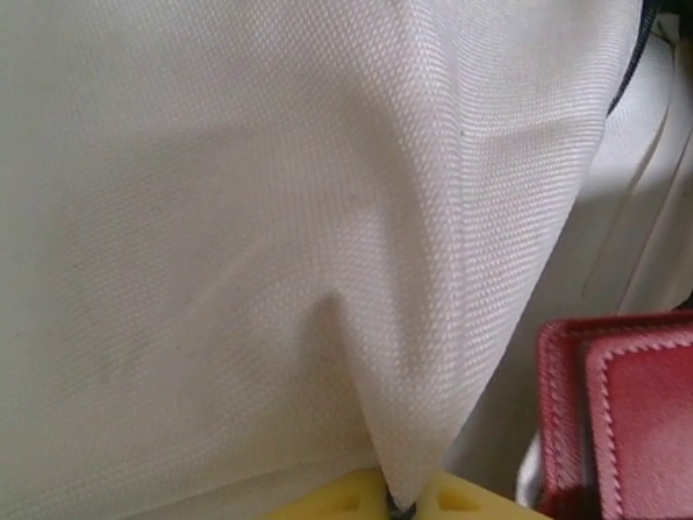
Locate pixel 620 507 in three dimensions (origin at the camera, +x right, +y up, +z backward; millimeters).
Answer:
(57, -51, -127)

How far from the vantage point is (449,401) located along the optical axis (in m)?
0.09

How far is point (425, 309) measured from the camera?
8.9 cm

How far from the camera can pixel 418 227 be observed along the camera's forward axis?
0.302ft

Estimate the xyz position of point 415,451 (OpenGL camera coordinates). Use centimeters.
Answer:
(0.9, -2.6, -8.5)

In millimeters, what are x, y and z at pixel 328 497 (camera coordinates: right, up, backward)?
(-2, -30, -81)

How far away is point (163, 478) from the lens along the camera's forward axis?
0.11 meters

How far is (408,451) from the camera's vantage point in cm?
8.6

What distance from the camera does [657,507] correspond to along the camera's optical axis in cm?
12.6

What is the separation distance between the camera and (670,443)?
0.417 feet

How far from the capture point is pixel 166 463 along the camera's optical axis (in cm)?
10.9

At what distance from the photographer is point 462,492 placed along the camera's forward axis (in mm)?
81
